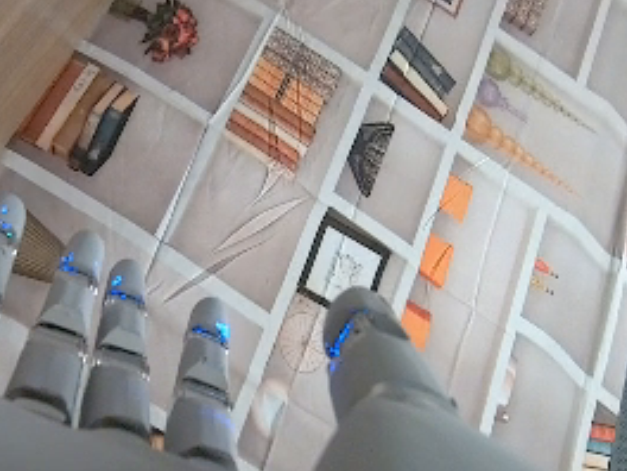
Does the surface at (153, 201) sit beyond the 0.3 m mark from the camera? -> yes
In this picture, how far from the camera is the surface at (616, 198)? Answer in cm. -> 96.8 cm
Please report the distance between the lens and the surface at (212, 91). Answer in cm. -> 66.7 cm
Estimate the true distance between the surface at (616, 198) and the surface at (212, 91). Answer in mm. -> 637 mm
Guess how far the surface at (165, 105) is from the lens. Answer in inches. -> 24.7 in
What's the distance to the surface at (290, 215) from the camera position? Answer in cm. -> 66.5 cm
